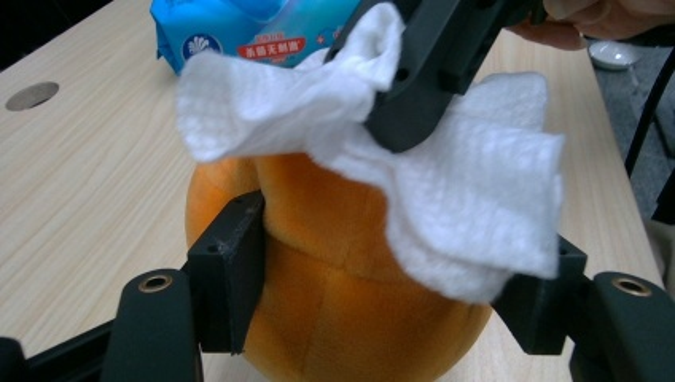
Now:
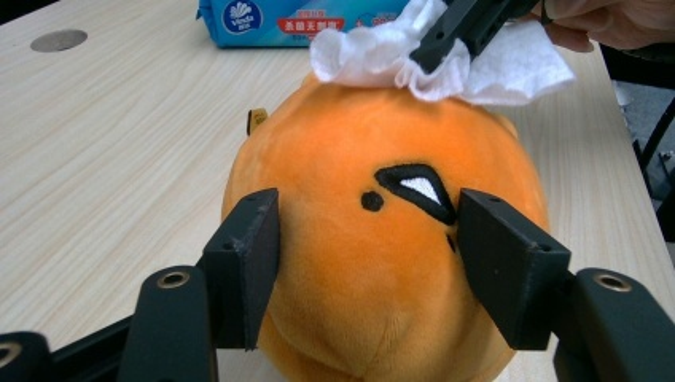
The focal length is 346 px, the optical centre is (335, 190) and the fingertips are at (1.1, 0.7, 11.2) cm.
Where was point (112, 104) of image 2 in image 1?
[83, 158]
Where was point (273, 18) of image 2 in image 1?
[232, 47]
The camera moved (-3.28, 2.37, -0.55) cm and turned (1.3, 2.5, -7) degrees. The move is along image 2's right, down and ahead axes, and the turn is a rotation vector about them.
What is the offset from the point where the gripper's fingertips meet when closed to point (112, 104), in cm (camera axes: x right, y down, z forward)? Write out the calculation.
In image 1: (83, 158)
Lens distortion: small
Corrected for the turn = (83, 158) rotated by (-1.3, -2.5, 7) degrees = (66, 133)
Parallax in x = 66 - 112 = -46 px
Pixels from centre = 66 - 335 = -269 px
Depth = (focal length · move right - pixels from centre · move ahead) / parallax = (346 · (-3.28) - (-269) · (-0.55)) / (-46) = (-1134.88 - 147.95) / (-46) = -1282.83 / (-46) = 27.9 cm
Right of the camera ≈ -18.3 cm
Down from the camera ≈ -7.0 cm
Offset = (right, down, depth) - fingertips = (-18.3, -7.0, 27.9) - (1.1, 0.7, 11.2) = (-19.4, -7.7, 16.7) cm
If I closed now, would that point be between the fingertips? no
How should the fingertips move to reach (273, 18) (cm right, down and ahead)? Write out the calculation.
In image 1: (232, 47)
Lens distortion: small
Corrected for the turn = (232, 47) rotated by (-1.3, -2.5, 7) degrees = (234, 42)
Parallax in x = 234 - 273 = -39 px
Pixels from centre = 234 - 335 = -101 px
Depth = (focal length · move right - pixels from centre · move ahead) / parallax = (346 · (-3.28) - (-101) · (-0.55)) / (-39) = (-1134.88 - 55.55) / (-39) = -1190.43 / (-39) = 30.5 cm
Right of the camera ≈ -5.6 cm
Down from the camera ≈ -15.3 cm
Offset = (right, down, depth) - fingertips = (-5.6, -15.3, 30.5) - (1.1, 0.7, 11.2) = (-6.7, -16.0, 19.3) cm
If I closed now, would that point be between the fingertips? no
